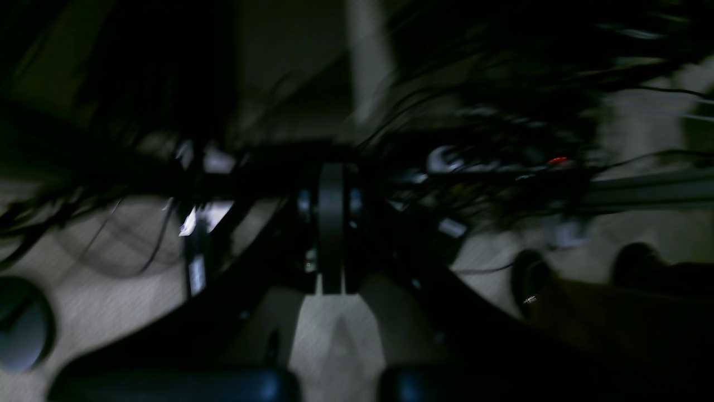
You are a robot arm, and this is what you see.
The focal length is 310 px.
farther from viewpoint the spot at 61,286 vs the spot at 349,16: The spot at 349,16
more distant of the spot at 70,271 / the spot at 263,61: The spot at 263,61
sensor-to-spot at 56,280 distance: 0.356 metres
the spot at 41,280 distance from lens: 0.353 metres
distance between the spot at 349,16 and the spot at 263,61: 0.156 metres
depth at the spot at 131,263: 0.367 metres
